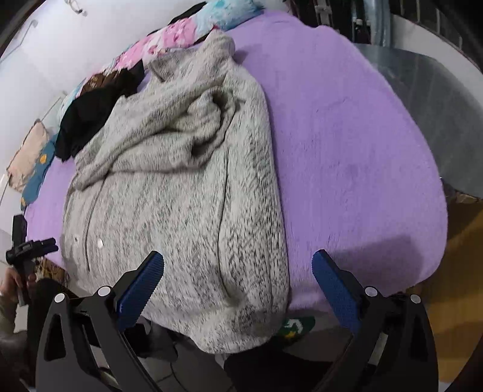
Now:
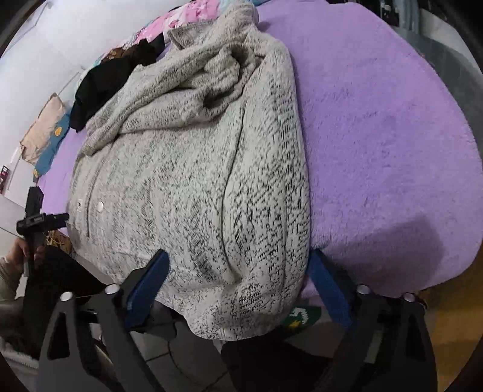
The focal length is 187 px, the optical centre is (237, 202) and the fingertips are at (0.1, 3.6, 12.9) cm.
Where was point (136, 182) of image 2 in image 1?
[135, 223]
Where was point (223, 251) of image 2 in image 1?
[221, 283]
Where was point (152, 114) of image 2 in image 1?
[142, 158]
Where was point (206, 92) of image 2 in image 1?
[192, 142]
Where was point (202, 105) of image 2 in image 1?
[190, 155]
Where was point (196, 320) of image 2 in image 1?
[203, 338]
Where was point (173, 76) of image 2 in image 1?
[158, 119]
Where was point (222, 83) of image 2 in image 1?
[206, 130]
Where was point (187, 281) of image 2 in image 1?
[192, 307]
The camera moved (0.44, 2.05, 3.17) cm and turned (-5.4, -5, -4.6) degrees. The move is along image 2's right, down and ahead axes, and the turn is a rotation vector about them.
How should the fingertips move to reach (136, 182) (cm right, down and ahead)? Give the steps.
In image 1: (135, 223)
Lens distortion: too large to triangulate
Estimated depth ≈ 20.0 cm
Right of the camera ≈ -12.2 cm
Down from the camera ≈ -2.5 cm
Offset = (right, down, depth) - fingertips = (-12.2, -2.5, 20.0) - (0.1, 3.6, 12.9) = (-12.3, -6.1, 7.1) cm
Would closing now pinch that exact spot? no
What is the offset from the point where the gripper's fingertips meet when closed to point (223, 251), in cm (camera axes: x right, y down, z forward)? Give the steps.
In image 1: (221, 283)
Lens distortion: too large to triangulate
Estimated depth ≈ 12.1 cm
Right of the camera = (x - centre x) × depth / focal length = (223 - 237) × 12.1 / 187 = -0.9 cm
Down from the camera = (y - centre y) × depth / focal length = (251 - 202) × 12.1 / 187 = 3.2 cm
Offset = (right, down, depth) - fingertips = (-0.9, 3.2, 12.1) - (0.1, 3.6, 12.9) = (-1.0, -0.4, -0.8) cm
Would closing now pinch that exact spot? yes
